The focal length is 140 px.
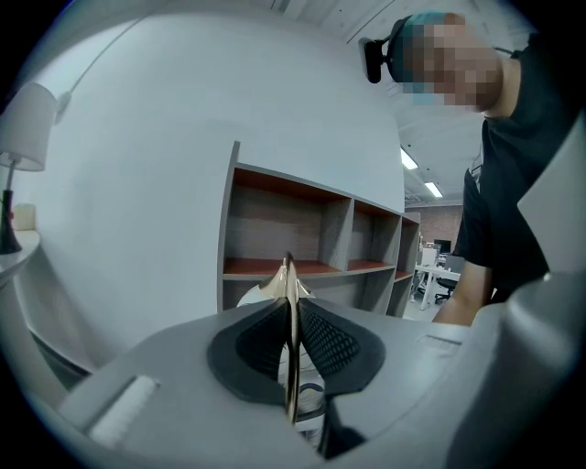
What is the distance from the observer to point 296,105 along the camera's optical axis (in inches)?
16.28

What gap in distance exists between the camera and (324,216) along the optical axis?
0.46m

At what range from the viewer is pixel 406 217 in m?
0.51

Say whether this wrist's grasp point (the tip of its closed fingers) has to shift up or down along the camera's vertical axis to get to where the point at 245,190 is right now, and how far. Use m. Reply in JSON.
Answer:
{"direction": "up", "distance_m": 0.169}

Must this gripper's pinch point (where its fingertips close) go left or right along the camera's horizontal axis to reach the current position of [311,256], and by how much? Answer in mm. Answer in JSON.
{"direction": "right", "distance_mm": 57}

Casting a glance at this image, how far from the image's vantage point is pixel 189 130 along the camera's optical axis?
29.6 centimetres

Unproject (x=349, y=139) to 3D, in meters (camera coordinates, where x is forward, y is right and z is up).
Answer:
(0.516, 0.249, 0.407)

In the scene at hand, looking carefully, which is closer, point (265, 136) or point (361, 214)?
point (265, 136)

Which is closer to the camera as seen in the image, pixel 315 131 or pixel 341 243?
pixel 341 243

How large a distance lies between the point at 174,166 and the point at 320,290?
2.016 feet

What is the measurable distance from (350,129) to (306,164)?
0.33 metres

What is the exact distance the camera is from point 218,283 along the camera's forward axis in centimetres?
23.6

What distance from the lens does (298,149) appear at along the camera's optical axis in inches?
16.82

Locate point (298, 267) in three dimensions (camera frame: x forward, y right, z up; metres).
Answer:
(0.374, 0.017, -0.096)

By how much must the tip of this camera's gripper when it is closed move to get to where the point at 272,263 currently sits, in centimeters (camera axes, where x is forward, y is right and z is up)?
(26.2, -6.4, -3.2)

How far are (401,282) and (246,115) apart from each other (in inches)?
39.86

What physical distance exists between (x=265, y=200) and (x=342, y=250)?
264 millimetres

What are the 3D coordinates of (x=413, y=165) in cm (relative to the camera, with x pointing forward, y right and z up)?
(160.8, 186.3, 103.4)

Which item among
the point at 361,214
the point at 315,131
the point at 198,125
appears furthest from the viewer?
the point at 361,214

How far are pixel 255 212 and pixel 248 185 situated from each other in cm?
7.6

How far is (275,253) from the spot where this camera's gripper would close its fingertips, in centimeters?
31.0

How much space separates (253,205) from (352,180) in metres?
0.41

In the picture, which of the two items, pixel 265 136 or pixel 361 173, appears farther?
pixel 361 173

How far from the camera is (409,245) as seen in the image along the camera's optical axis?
0.61m

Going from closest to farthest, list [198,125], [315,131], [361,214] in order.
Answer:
[198,125]
[315,131]
[361,214]

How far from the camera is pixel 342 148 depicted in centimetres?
50.2

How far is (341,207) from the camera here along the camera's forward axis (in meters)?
0.38
